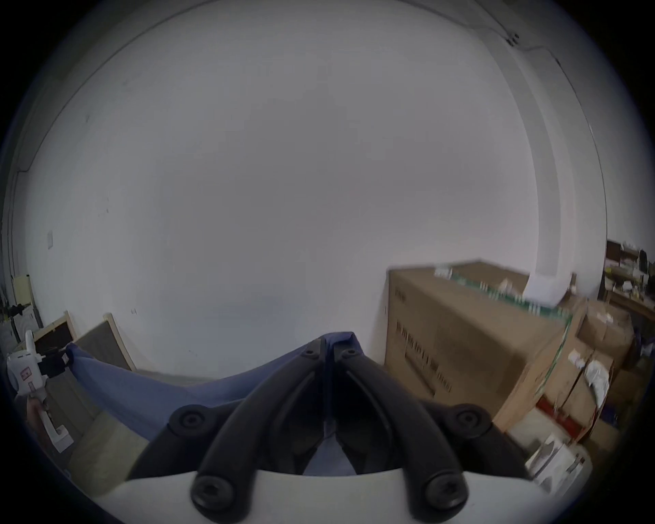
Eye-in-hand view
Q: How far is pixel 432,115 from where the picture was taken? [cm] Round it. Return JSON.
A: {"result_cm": 65}
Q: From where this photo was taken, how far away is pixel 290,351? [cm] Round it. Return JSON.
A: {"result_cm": 78}
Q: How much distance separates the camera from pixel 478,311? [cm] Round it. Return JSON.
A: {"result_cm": 34}
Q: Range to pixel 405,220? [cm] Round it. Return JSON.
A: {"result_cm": 73}
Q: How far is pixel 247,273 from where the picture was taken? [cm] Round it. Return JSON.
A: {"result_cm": 69}
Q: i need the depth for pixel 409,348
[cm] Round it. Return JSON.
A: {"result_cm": 60}
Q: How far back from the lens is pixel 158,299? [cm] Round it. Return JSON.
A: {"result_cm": 65}
